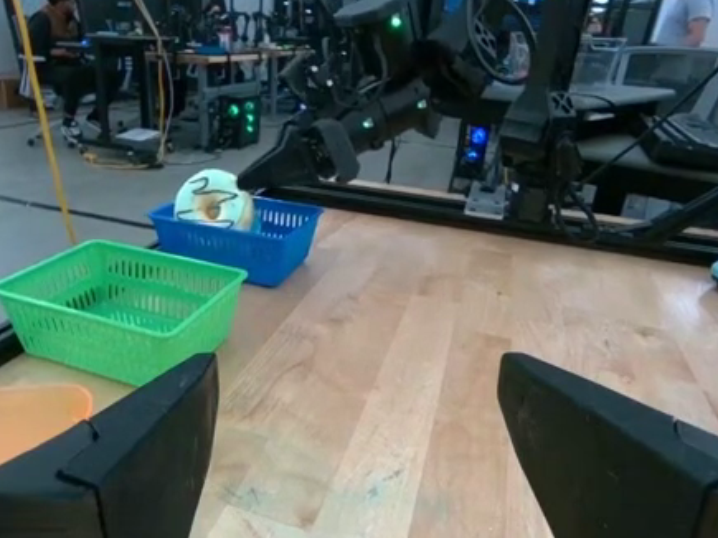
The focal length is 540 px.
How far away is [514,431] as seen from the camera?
10.4 cm

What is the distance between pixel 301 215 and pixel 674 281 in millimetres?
424

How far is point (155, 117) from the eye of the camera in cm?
390.2

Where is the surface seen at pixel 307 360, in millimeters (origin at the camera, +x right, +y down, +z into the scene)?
(-40, 71, 410)

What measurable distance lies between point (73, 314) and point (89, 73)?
399.4 centimetres

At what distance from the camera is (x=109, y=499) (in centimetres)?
5.9

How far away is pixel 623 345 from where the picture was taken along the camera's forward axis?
18.92 inches

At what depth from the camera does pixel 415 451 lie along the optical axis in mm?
331

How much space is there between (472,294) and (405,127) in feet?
0.587

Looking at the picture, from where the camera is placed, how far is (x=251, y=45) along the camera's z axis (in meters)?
4.188

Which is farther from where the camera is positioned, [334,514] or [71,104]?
[71,104]

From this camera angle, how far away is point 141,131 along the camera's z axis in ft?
12.609

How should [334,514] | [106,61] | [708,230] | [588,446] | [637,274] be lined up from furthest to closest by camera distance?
[106,61]
[708,230]
[637,274]
[334,514]
[588,446]

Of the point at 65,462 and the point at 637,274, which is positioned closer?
the point at 65,462

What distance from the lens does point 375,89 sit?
521mm

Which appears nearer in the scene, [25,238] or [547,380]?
[547,380]

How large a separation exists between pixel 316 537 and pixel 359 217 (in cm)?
52.5

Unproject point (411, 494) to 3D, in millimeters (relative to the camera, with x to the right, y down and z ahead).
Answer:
(29, 126, 299)

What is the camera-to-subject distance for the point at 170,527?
3.08 inches

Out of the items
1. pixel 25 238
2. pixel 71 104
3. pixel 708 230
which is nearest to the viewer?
pixel 708 230

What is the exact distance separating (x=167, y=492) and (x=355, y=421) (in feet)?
0.930

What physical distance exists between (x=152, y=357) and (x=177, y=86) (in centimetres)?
408.0

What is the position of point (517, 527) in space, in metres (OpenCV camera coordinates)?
(0.083, 0.136, 0.287)
